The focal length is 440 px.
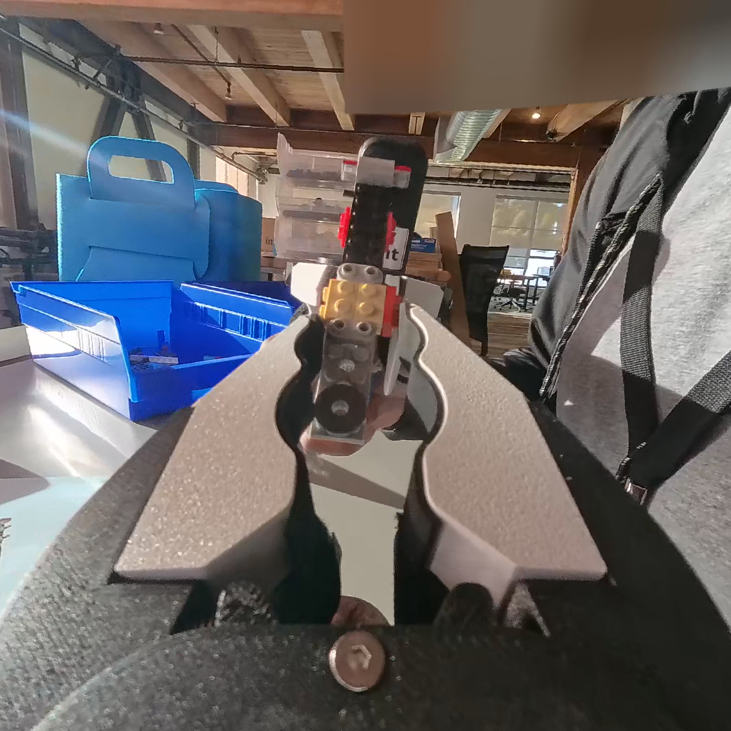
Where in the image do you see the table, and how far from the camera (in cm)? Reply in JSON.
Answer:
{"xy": [1, 422], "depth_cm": 38.6}

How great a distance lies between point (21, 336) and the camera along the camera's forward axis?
687 millimetres

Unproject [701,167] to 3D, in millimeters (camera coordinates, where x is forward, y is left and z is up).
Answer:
(247, -184, 109)

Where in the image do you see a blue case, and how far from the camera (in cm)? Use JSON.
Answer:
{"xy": [138, 224], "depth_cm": 76.4}

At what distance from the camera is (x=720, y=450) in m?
0.20

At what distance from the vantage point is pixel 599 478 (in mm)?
79

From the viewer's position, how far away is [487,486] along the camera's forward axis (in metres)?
0.08

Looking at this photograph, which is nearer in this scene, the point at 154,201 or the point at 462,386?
the point at 462,386

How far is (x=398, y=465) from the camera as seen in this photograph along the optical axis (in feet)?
1.25

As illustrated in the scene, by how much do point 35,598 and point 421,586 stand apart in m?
0.19

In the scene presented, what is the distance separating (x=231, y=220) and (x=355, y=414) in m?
0.74

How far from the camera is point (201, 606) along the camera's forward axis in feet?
0.21

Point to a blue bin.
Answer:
(149, 349)

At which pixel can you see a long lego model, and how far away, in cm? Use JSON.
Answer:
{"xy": [357, 303], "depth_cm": 14.9}

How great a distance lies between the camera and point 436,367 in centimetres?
10.6

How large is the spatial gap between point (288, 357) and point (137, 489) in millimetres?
46

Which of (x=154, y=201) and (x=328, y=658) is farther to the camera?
(x=154, y=201)

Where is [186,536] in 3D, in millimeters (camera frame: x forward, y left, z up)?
(68, 28, -26)

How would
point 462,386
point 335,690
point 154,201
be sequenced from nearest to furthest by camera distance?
point 335,690
point 462,386
point 154,201

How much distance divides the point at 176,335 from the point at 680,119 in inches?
25.75

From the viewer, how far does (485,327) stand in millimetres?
2581
